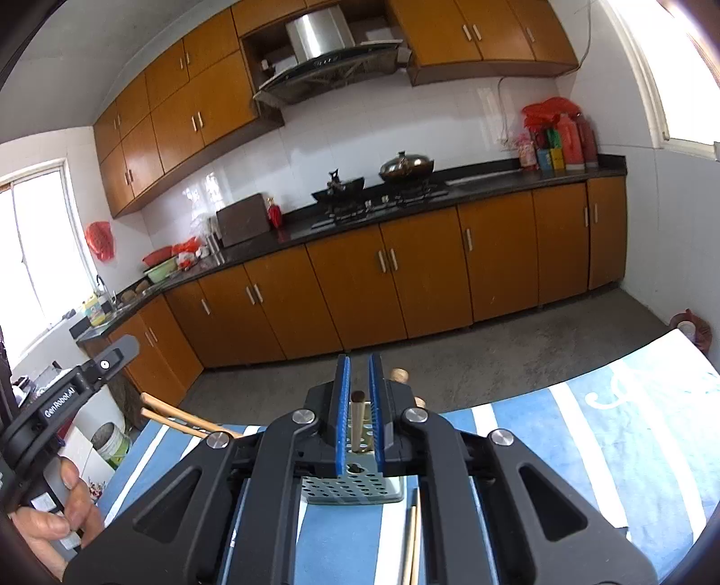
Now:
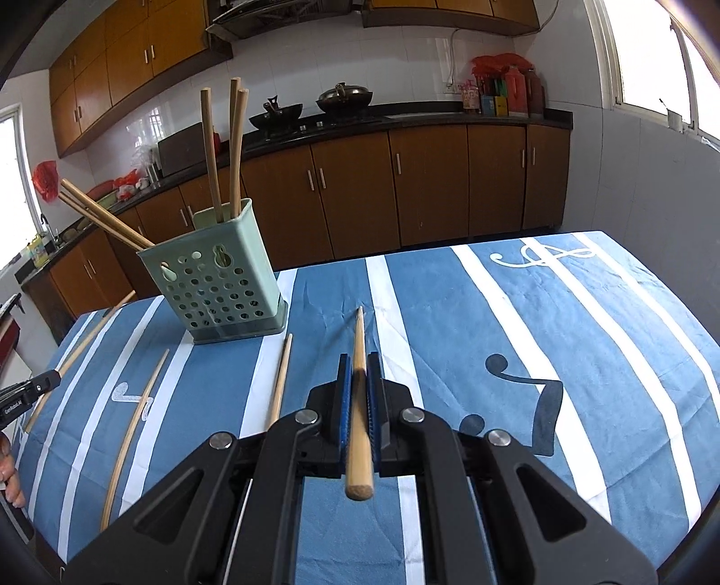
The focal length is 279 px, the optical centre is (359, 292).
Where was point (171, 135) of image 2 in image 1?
[229, 205]
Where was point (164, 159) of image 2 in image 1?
[224, 229]
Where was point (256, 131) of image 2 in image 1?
[317, 203]
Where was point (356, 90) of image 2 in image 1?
[418, 161]
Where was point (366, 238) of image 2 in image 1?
[440, 317]
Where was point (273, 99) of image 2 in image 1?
[334, 173]
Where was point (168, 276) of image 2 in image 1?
hidden
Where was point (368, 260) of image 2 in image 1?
[475, 409]
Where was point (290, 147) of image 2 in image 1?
[359, 227]
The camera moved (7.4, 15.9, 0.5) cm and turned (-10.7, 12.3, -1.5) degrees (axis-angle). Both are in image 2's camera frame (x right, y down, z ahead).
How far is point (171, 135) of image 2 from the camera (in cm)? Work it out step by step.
Same point in image 1: (229, 205)
Lens distortion: too large to triangulate
Depth by eye ≈ 145.2 cm
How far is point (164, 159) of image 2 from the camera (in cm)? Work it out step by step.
Same point in image 1: (224, 229)
Lens distortion: too large to triangulate
Depth by eye ≈ 152.6 cm
